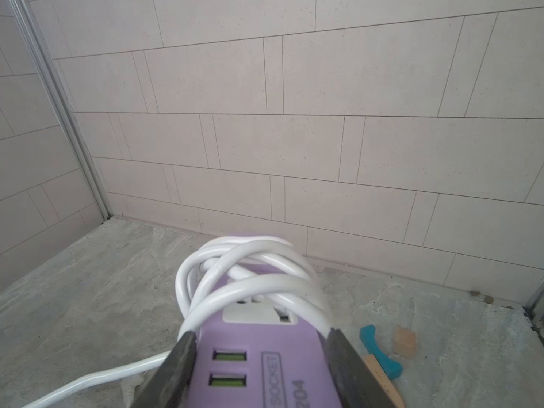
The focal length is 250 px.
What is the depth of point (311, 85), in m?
0.47
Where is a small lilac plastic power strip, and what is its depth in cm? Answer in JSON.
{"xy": [285, 372], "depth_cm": 7.2}
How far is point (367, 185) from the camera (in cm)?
51.3
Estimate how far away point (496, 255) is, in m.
0.48
